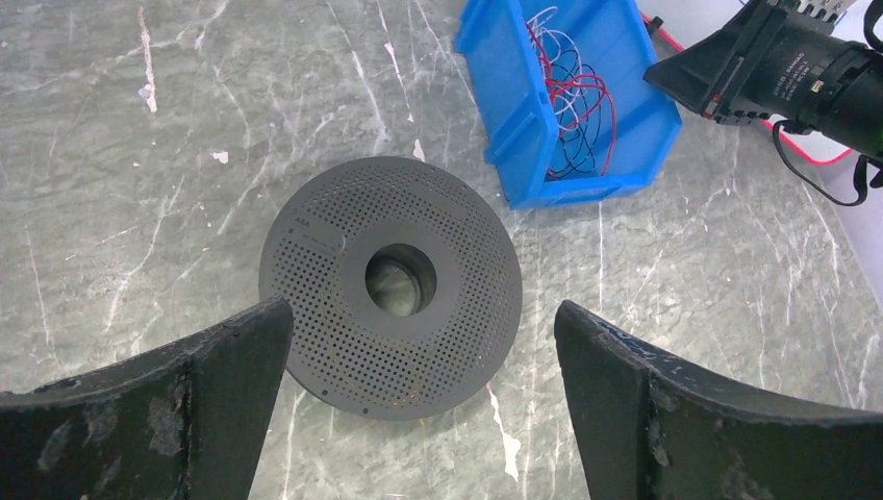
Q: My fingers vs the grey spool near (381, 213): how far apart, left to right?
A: left 0.040 m
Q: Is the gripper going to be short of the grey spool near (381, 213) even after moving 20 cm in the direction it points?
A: no
